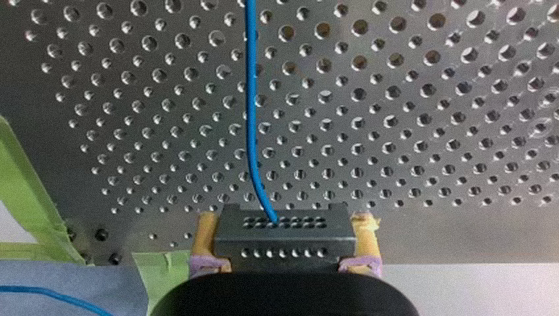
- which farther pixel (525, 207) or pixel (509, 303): pixel (509, 303)
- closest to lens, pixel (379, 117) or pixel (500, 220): pixel (379, 117)
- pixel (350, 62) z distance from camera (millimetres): 228
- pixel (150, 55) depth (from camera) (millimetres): 235
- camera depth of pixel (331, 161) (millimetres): 271
